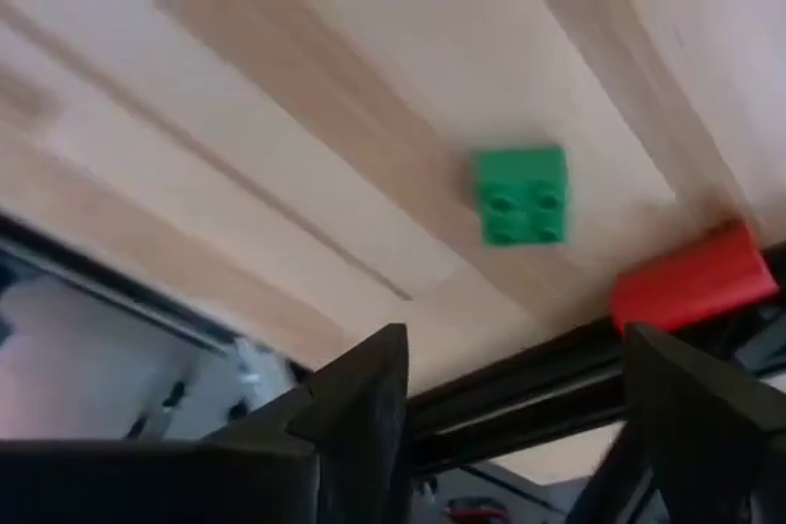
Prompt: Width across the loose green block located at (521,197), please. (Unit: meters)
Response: Close to 0.03 m.

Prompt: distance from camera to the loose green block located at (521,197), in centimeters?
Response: I'd estimate 17 cm.

